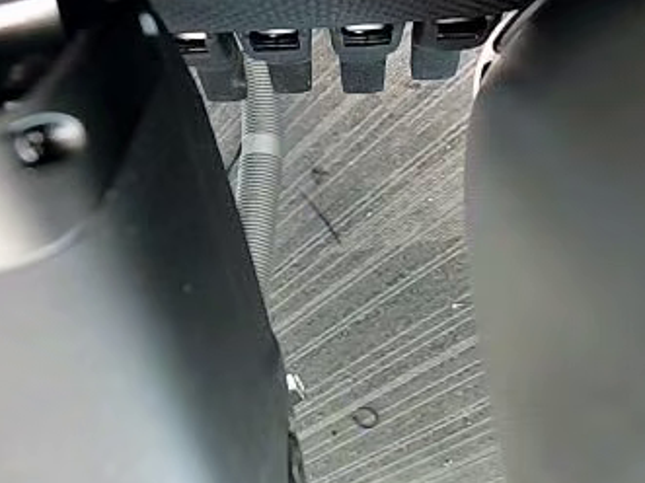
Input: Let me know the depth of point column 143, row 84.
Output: Roughly 5.6 centimetres from the viewpoint.
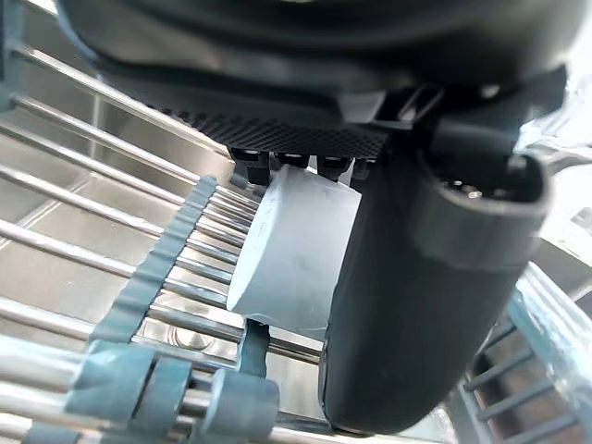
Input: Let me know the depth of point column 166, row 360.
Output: Roughly 8.3 centimetres from the viewpoint.
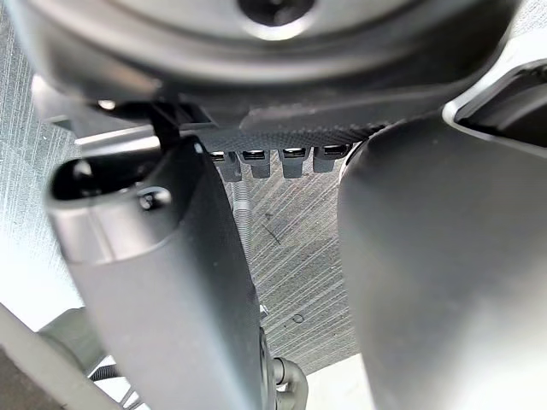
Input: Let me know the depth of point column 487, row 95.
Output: Roughly 9.8 centimetres from the viewpoint.
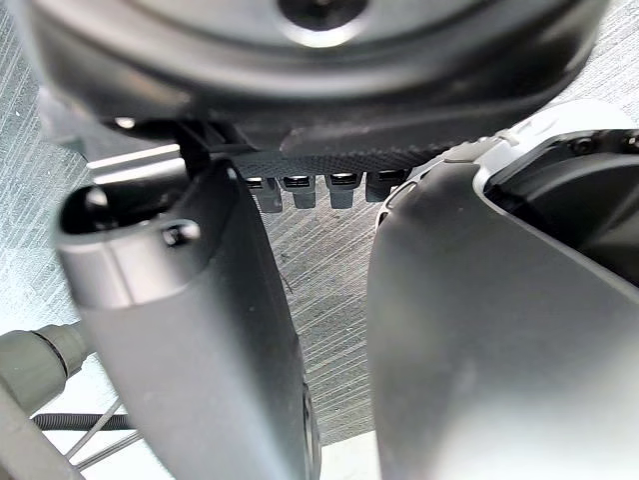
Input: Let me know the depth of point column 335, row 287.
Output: Roughly 66.3 centimetres from the viewpoint.
